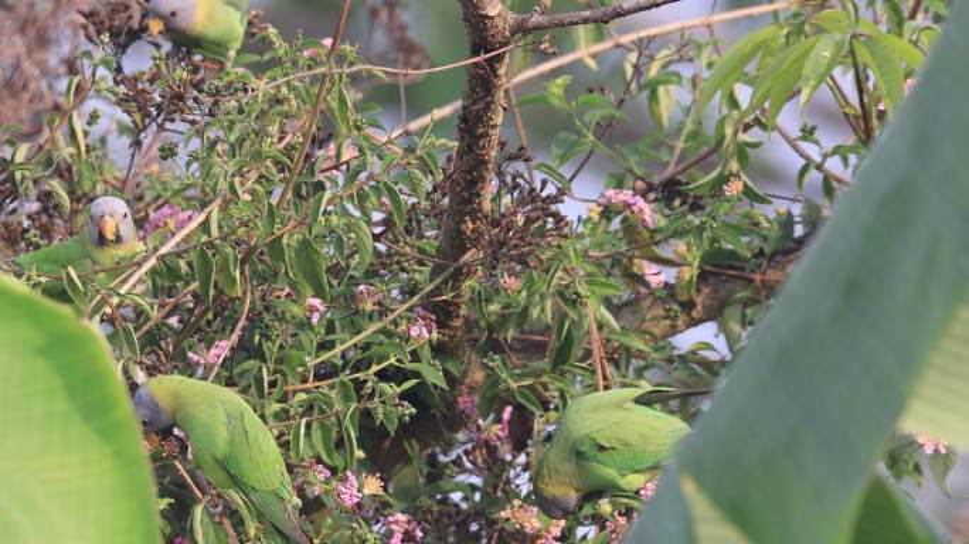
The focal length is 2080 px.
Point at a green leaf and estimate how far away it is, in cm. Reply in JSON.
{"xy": [781, 78], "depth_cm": 213.3}
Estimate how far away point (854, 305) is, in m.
1.228
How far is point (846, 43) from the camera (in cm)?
211.5
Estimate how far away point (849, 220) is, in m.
1.238
